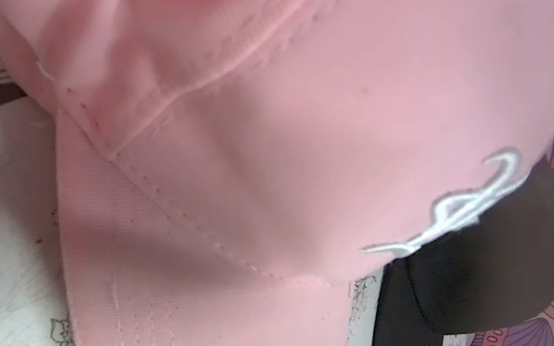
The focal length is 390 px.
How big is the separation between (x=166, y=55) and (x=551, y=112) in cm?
7.7

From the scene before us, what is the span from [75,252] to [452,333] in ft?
1.18

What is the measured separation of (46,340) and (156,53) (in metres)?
0.10

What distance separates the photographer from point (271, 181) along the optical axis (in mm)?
83

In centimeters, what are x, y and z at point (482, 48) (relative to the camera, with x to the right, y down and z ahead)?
(3.3, -2.0, 7.8)

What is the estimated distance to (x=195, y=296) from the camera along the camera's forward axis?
0.12 meters

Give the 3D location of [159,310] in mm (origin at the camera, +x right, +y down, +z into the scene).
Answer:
(-37, 40, 115)

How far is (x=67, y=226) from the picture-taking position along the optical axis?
99 mm

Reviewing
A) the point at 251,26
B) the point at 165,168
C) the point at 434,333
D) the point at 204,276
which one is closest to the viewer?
the point at 251,26

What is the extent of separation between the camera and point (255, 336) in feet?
0.44

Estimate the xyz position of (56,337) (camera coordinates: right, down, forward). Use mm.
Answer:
(-72, 51, 112)

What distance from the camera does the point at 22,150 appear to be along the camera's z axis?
0.10m

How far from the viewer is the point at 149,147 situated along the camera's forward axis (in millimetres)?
83

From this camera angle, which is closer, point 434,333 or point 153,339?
point 153,339

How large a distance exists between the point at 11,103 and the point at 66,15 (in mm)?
45

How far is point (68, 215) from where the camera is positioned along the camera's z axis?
0.323 feet

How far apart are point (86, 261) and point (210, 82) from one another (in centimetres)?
6.8

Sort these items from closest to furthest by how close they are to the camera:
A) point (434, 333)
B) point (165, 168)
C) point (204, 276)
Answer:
point (165, 168) < point (204, 276) < point (434, 333)

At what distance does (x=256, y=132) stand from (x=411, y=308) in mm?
326

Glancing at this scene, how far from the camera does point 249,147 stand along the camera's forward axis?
7.8cm

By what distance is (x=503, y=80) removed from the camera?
83 millimetres

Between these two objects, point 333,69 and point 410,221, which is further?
point 410,221
